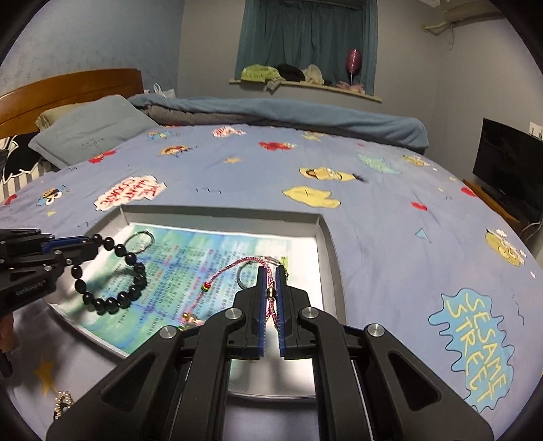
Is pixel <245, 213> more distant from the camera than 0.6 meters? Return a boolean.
False
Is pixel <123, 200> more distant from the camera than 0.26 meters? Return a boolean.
True
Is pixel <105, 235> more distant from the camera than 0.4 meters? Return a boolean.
False
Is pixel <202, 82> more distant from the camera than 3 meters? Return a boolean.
False
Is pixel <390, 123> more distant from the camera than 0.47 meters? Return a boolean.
True
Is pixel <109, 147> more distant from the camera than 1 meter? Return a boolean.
False
